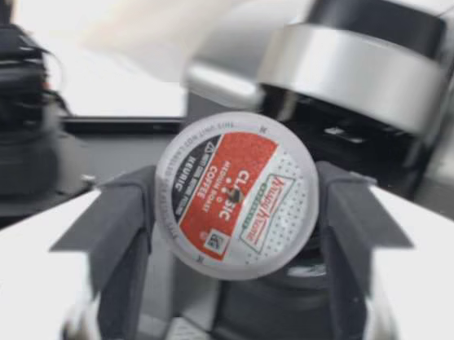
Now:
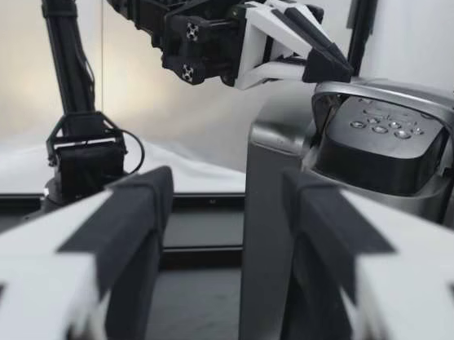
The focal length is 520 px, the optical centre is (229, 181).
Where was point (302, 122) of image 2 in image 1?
[253, 63]
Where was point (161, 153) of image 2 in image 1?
[102, 66]
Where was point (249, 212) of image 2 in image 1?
hidden
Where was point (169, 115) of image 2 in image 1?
[111, 22]
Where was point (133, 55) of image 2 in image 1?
out of view
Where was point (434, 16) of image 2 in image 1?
out of view
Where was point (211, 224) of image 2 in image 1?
[153, 155]
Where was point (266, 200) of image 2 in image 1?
hidden
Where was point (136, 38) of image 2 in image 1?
out of view
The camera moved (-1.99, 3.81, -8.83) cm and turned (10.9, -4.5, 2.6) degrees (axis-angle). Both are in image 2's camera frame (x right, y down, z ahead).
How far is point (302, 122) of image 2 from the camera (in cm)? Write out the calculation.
In image 1: (253, 63)
Lens distortion: small
Corrected for the turn = (253, 63) rotated by (-10.9, 4.5, -2.6) degrees = (290, 162)
Parallax in y = 162 − 122 = 40 px
Pixels from centre = 162 − 181 = -19 px
Depth = (focal length × move down − pixels from centre × move ahead) / parallax = (520 × 3.81 − (-19) × (-8.83)) / 40 = (1981.2 − 167.77) / 40 = 1813.43 / 40 = 45.3 cm
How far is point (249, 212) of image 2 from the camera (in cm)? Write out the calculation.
In image 1: hidden, so can't triangulate
Estimated depth ≈ 48.3 cm
